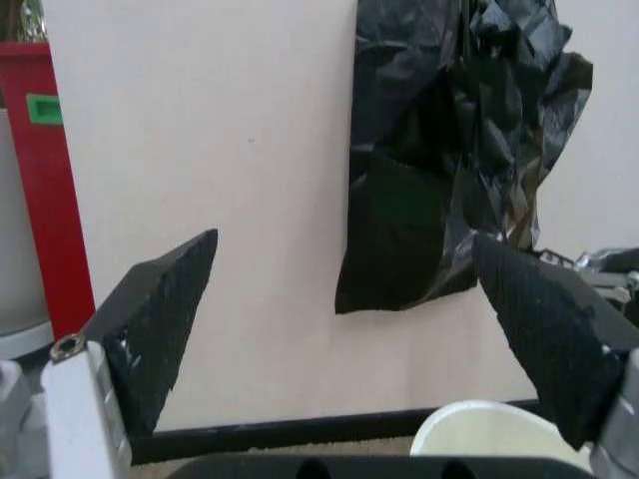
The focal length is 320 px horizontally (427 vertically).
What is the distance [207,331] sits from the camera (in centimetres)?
60.5

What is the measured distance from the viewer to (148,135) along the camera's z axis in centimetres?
49.6

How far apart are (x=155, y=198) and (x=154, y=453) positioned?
0.407m

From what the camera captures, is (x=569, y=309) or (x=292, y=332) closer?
(x=569, y=309)

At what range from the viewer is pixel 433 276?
51.6cm

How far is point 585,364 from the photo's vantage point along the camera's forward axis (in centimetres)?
7.6

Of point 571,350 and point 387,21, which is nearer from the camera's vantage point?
point 571,350

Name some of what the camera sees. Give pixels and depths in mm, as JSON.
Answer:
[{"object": "bag", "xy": [450, 171], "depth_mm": 474}]

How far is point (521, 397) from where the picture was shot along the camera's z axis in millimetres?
754

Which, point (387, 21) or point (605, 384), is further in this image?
point (387, 21)

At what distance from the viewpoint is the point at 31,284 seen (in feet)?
2.530

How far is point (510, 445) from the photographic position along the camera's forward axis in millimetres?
437

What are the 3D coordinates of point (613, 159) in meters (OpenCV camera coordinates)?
(0.579, -0.122, 0.621)

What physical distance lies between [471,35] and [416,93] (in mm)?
88

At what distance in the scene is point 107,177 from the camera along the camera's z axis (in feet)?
1.658

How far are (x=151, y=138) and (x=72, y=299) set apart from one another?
0.414 meters

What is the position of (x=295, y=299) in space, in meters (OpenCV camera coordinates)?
(-0.039, 0.082, 0.611)

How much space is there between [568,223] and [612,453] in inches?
28.72
